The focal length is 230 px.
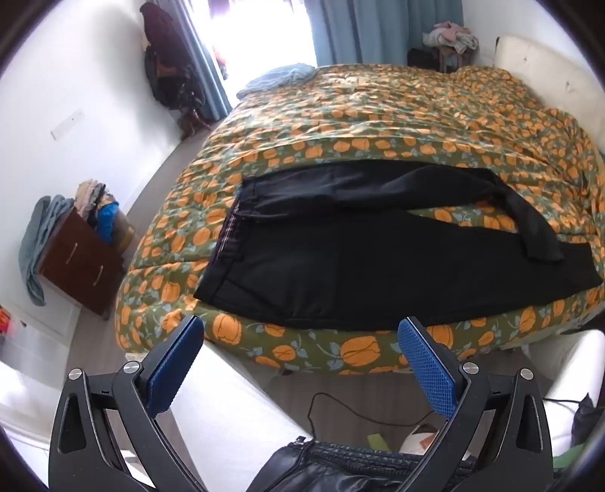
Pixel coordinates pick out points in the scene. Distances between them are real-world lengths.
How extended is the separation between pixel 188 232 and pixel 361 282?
0.40m

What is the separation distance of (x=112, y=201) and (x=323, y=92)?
141.4 cm

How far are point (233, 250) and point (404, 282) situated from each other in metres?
0.30

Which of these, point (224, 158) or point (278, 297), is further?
point (224, 158)

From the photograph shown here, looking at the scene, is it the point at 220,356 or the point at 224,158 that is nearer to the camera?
the point at 220,356

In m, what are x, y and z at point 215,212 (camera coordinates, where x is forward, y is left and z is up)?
(0.522, 0.197, 0.089)

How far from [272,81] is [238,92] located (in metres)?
0.23

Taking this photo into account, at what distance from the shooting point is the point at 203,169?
67.8 centimetres

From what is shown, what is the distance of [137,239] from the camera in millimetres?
1342

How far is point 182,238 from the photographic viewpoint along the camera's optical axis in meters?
0.50

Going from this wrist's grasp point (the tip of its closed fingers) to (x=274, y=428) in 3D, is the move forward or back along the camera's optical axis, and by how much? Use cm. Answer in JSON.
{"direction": "forward", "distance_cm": 8.6}

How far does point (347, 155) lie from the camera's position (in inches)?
21.54

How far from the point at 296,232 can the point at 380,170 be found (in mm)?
259

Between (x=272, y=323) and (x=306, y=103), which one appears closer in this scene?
(x=272, y=323)

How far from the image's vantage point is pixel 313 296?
330mm

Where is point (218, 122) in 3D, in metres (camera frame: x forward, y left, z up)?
(2.244, 0.913, 1.451)

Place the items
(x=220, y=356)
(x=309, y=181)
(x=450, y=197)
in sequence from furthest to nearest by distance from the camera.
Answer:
1. (x=309, y=181)
2. (x=450, y=197)
3. (x=220, y=356)

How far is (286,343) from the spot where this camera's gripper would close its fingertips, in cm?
19.9

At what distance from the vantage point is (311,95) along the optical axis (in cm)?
89.9

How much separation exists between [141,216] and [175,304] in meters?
1.54

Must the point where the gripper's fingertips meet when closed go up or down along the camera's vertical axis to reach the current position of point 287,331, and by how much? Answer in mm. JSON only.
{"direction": "down", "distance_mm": 79}

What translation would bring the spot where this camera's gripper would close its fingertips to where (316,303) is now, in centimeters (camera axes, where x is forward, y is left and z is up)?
(19.3, -2.5, -3.9)

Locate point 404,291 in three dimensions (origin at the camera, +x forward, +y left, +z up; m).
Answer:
(0.312, -0.153, -0.060)

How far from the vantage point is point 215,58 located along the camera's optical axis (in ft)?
6.77

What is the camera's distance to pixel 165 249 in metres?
0.49

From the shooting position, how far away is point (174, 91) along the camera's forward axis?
1.66 metres

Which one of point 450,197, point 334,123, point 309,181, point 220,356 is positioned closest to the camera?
point 220,356
